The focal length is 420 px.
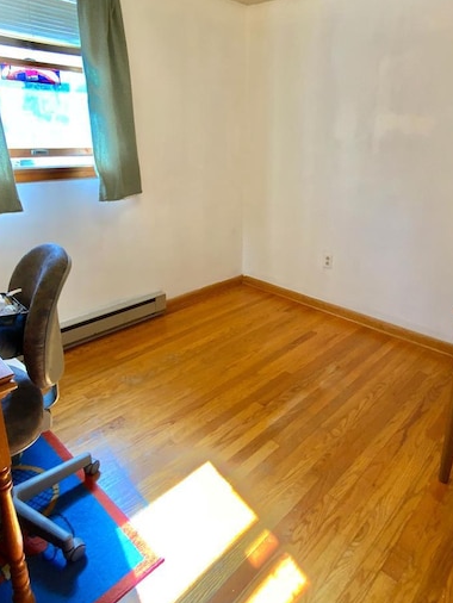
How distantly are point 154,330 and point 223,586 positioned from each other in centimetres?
182

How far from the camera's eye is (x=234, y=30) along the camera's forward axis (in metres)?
3.09

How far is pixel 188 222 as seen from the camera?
3.33m

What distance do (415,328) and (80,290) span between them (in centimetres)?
225

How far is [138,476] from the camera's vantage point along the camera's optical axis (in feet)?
6.21

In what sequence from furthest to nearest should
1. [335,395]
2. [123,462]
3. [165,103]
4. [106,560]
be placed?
[165,103] > [335,395] > [123,462] > [106,560]

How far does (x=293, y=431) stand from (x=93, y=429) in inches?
38.0

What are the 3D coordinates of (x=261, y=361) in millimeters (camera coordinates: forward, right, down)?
(2689, 228, 358)

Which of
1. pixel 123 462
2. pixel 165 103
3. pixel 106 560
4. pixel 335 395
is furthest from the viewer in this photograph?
pixel 165 103

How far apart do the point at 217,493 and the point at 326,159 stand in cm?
231

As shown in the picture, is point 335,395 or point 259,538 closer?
point 259,538

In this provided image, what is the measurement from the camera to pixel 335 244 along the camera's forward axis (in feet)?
10.3

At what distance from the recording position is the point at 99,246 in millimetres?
2853

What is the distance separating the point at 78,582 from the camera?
4.95 ft

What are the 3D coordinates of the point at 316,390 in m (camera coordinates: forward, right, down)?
(2.41, 0.51, 0.48)

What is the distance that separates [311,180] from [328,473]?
2091mm

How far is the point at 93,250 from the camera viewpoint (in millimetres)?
2833

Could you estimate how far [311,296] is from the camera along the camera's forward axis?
3407 mm

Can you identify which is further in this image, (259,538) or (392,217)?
(392,217)

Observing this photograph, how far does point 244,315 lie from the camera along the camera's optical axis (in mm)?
3300

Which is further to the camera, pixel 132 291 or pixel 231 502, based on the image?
pixel 132 291

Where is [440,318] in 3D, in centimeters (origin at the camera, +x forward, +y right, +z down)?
(269, 139, 10)

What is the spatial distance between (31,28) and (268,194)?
6.50 feet
